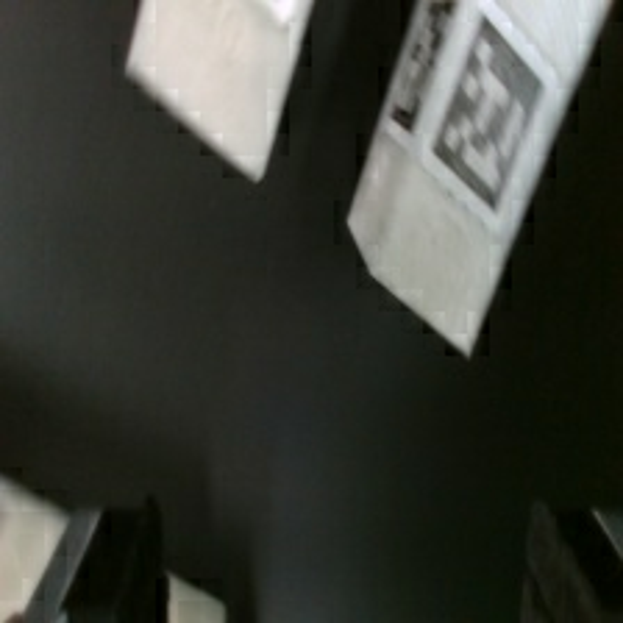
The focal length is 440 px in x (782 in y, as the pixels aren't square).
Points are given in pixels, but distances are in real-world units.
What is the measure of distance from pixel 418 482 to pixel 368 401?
2.7 centimetres

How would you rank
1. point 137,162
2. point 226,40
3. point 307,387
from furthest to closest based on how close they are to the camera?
point 307,387
point 137,162
point 226,40

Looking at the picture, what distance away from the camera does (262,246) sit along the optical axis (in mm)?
134

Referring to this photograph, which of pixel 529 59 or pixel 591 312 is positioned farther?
pixel 591 312

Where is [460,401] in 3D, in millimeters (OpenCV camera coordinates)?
(50, 19, 154)

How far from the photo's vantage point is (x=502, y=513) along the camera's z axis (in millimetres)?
165

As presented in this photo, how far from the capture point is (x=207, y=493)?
0.15m

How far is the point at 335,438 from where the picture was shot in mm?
150

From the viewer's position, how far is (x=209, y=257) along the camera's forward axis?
5.21 inches

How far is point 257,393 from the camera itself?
0.14 metres

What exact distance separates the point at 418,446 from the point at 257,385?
0.191 feet

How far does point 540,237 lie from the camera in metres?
0.14

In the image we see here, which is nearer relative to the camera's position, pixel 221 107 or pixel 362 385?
pixel 221 107

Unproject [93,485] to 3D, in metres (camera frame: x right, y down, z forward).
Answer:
(-0.071, 0.032, 0.142)

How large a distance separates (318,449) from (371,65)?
72mm

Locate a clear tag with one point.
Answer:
(460, 154)

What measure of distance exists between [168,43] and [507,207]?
8.0cm

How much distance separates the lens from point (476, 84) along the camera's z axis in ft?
0.33
